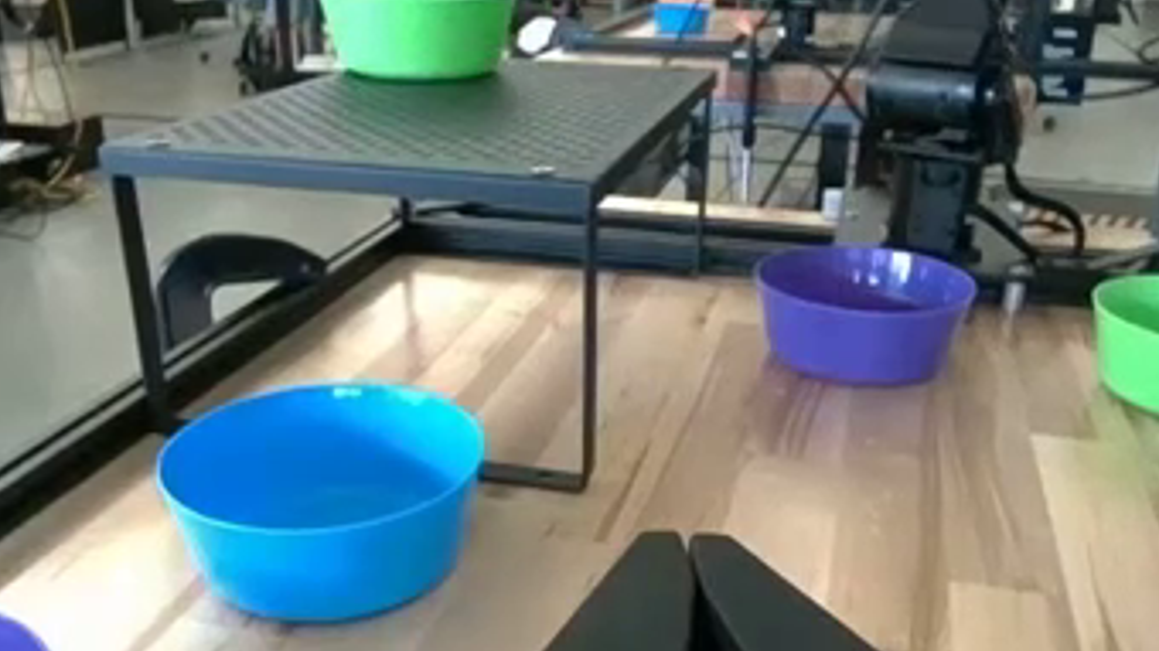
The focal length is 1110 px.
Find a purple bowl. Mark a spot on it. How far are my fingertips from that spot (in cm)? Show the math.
Where the fingertips would meet: at (703, 595), depth ~ 11.0 cm
Purple bowl: at (870, 335), depth ~ 56.6 cm
Ahead = object depth - fingertip depth = 56.6 - 11.0 = 45.6 cm
Right of the fingertips ~ 12.8 cm
Down from the fingertips ~ -5.3 cm
Total distance = sqrt(ahead**2 + right**2 + down**2) = sqrt(45.6**2 + 12.8**2 + (-5.3)**2) = 47.7 cm
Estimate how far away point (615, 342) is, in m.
0.635
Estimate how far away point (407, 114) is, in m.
0.535
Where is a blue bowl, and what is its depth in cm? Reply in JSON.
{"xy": [315, 475], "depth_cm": 46.0}
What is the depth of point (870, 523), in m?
0.458
